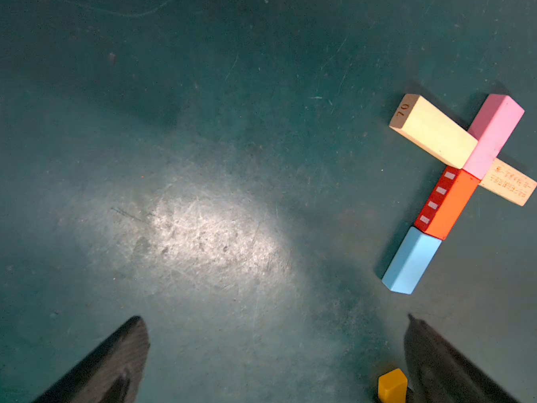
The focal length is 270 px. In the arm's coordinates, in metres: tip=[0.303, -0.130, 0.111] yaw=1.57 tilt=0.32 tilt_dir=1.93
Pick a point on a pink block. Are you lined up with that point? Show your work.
Pink block: pixel (500, 114)
Spot straight below the gripper: (232, 214)
Offset right in the image ≈ 0.204 m
Offset up in the image ≈ 0.057 m
Image right, in the arm's axes = (cos(yaw), sin(yaw)) = (cos(1.57), sin(1.57)) = (0.001, 1.000)
Image up, in the arm's axes = (-sin(yaw), cos(yaw)) = (-1.000, 0.001)
Move = offset right × image right + offset up × image up = 0.204 × (0.001, 1.000) + 0.057 × (-1.000, 0.001) = (-0.057, 0.204) m
Target = tip + move = (0.303, -0.130) + (-0.057, 0.204) = (0.246, 0.074) m
Length of the move = √((-0.057)² + 0.204²) = 0.212 m
Lined up (within 0.02 m)? 0.212 ≥ 0.02, so no
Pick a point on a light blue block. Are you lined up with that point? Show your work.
Light blue block: pixel (418, 248)
Spot straight below the gripper: (232, 214)
Offset right in the image ≈ 0.153 m
Offset up in the image ≈ -0.046 m
Image right, in the arm's axes = (cos(yaw), sin(yaw)) = (cos(1.57), sin(1.57)) = (0.001, 1.000)
Image up, in the arm's axes = (-sin(yaw), cos(yaw)) = (-1.000, 0.001)
Move = offset right × image right + offset up × image up = 0.153 × (0.001, 1.000) + (-0.046) × (-1.000, 0.001) = (0.046, 0.153) m
Target = tip + move = (0.303, -0.130) + (0.046, 0.153) = (0.349, 0.023) m
Length of the move = √(0.046² + 0.153²) = 0.160 m
Lined up (within 0.02 m)? 0.160 ≥ 0.02, so no
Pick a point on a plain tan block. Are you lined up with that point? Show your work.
Plain tan block: pixel (420, 122)
Spot straight below the gripper: (232, 214)
Offset right in the image ≈ 0.132 m
Offset up in the image ≈ 0.054 m
Image right, in the arm's axes = (cos(yaw), sin(yaw)) = (cos(1.57), sin(1.57)) = (0.001, 1.000)
Image up, in the arm's axes = (-sin(yaw), cos(yaw)) = (-1.000, 0.001)
Move = offset right × image right + offset up × image up = 0.132 × (0.001, 1.000) + 0.054 × (-1.000, 0.001) = (-0.054, 0.132) m
Target = tip + move = (0.303, -0.130) + (-0.054, 0.132) = (0.249, 0.002) m
Length of the move = √((-0.054)² + 0.132²) = 0.143 m
Lined up (within 0.02 m)? 0.143 ≥ 0.02, so no
